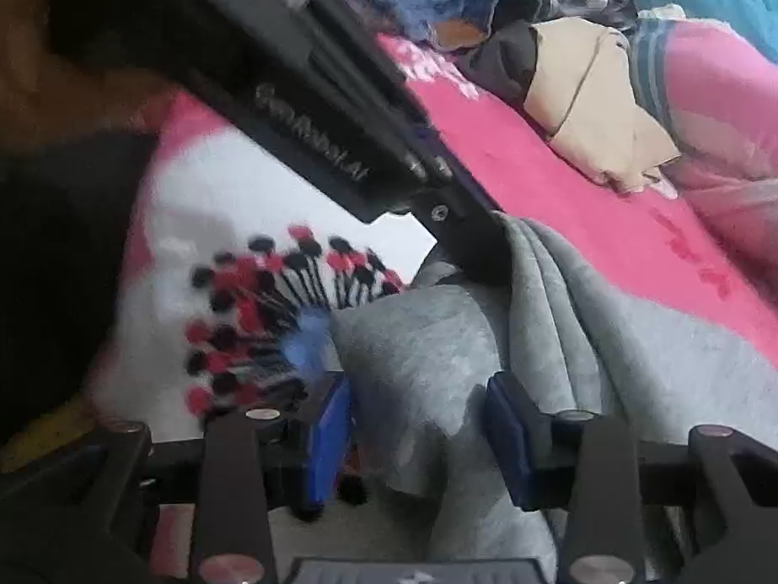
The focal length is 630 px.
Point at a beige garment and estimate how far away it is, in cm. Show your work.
Position in the image: (580, 95)
Edge pixels: (549, 22), (630, 192)
Size in pixels = √((630 - 549)² + (192 - 22)²) = 188 px
Physical size ≈ 19.1 cm
Distance = focal length · physical size / size in pixels = 630 · 19.1 / 188 = 64.0 cm
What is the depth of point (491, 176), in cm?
43.4
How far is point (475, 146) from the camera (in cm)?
45.8
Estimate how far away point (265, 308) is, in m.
0.239
